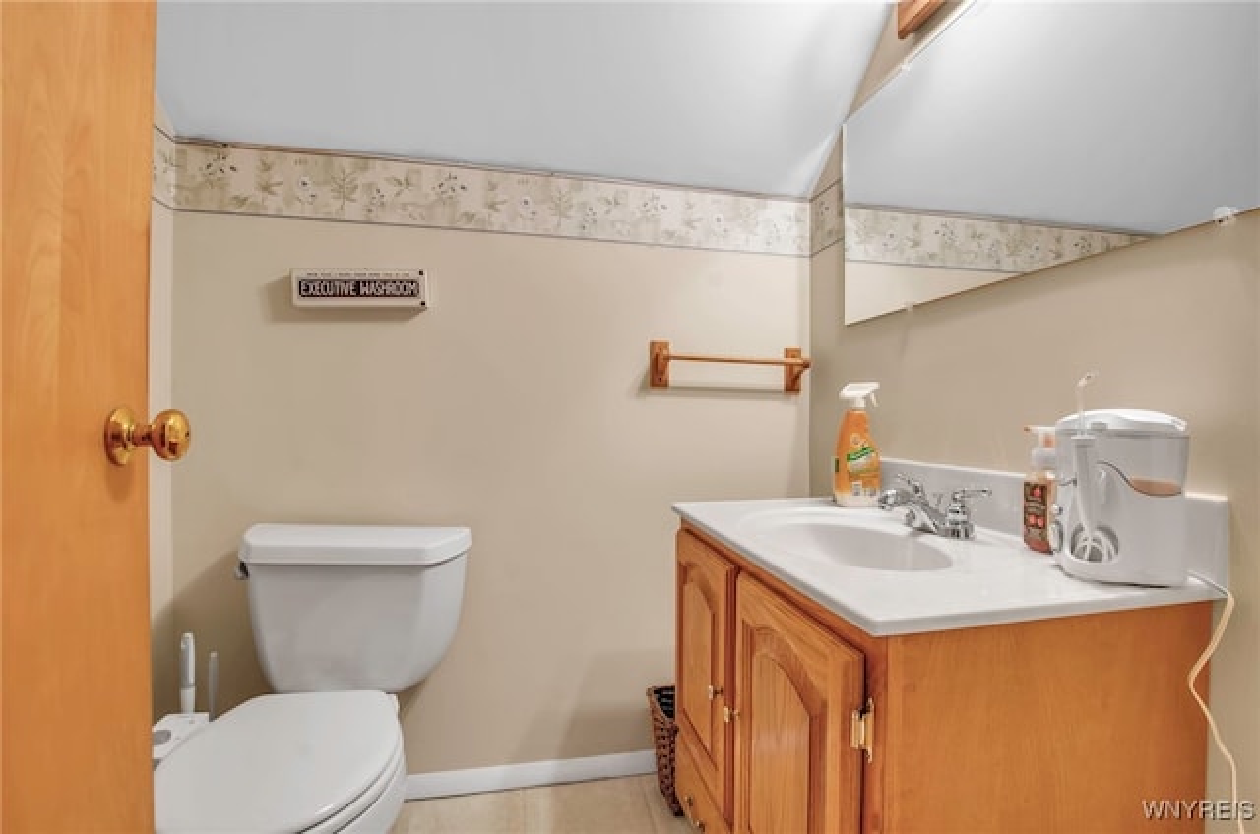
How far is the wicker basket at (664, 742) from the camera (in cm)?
141.4
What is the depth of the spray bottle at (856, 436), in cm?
126.2
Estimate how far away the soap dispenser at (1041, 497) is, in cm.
85.1
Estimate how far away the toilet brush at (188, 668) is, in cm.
125.6
